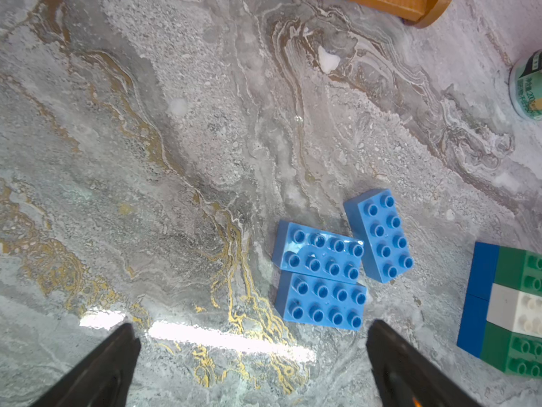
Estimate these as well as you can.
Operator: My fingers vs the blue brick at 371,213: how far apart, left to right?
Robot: 0.090 m right
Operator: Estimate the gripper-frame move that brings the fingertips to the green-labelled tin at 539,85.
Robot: 0.269 m right, 0.069 m up, 0.186 m forward
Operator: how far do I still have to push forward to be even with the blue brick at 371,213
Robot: 0.099 m
